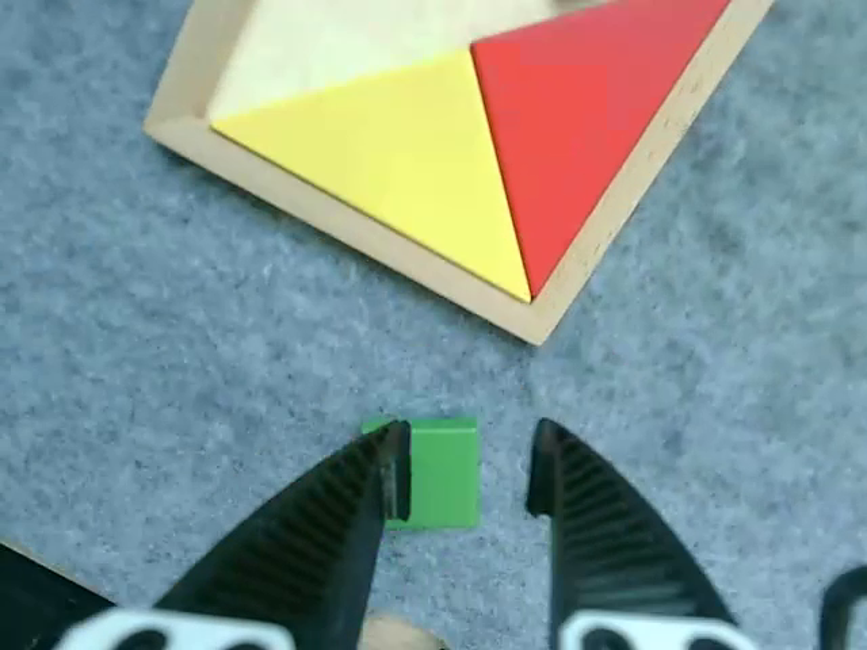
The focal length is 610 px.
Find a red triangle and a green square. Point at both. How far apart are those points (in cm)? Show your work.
Red triangle: at (576, 84), depth ≈ 15.2 cm
Green square: at (443, 450), depth ≈ 17.9 cm
Difference across the image ≈ 10.2 cm
Depth difference = 17.9 - 15.2 = 2.7 cm
Distance = √(difference across the image² + depth difference²) = √(10.2² + 2.7²) = 10.6 cm
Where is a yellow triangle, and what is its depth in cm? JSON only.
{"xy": [396, 142], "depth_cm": 15.4}
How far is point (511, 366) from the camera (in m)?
0.18
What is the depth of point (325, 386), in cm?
18.4
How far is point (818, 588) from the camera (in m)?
0.21
